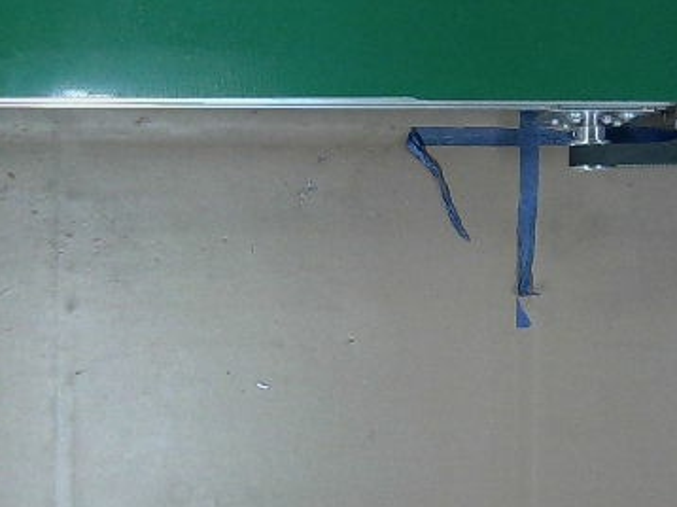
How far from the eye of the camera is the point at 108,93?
16.17 inches

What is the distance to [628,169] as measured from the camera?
0.456m

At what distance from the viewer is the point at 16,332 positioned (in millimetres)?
491

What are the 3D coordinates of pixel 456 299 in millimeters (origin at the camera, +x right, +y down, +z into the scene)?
(63, 25, 467)

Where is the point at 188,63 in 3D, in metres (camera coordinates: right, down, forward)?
(-0.068, -0.087, 0.407)

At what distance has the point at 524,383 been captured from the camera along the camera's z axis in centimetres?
46.4

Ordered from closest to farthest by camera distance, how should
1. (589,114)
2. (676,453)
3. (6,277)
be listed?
1. (589,114)
2. (676,453)
3. (6,277)

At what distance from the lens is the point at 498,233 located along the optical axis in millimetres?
464

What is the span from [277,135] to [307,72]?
78 millimetres

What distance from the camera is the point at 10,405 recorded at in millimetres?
492

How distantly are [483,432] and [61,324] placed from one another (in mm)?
234

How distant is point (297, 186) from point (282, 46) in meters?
0.092

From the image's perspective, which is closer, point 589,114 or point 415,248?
point 589,114

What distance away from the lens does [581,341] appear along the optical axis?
461mm

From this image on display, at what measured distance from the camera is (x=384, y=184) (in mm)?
469

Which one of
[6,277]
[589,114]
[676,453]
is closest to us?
[589,114]

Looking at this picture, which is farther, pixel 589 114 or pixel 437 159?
pixel 437 159

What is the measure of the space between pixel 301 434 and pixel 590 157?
8.27 inches

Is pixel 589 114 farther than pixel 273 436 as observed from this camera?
No

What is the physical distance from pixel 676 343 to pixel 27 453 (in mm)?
353

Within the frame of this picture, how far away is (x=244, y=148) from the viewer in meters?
0.476

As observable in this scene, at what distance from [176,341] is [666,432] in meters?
0.266

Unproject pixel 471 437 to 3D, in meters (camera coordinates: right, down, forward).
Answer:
(0.071, 0.099, 0.468)
